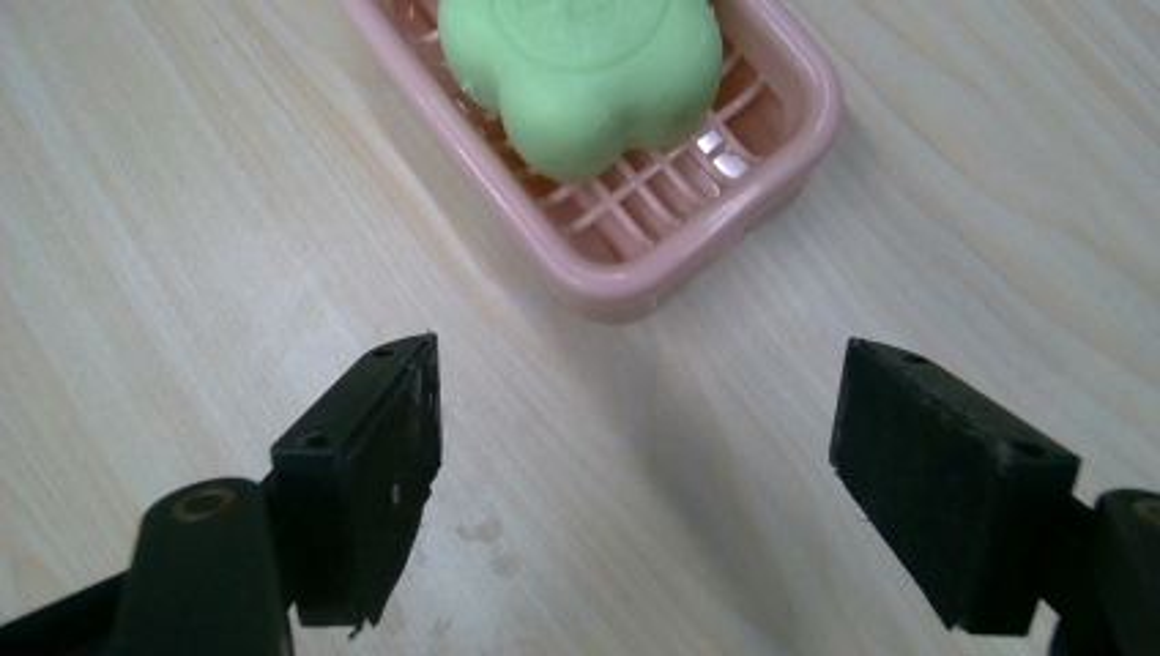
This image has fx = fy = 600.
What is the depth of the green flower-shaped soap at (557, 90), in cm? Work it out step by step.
Physical size ≈ 5.7 cm
Edge pixels: (463, 90), (715, 90)
Size in pixels = 715 − 463 = 252 px
Depth = focal length × physical size / size in pixels = 600 × 5.7 / 252 = 13.6 cm
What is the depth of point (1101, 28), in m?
0.166
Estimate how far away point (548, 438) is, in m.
0.167
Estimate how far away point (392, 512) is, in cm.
7.7
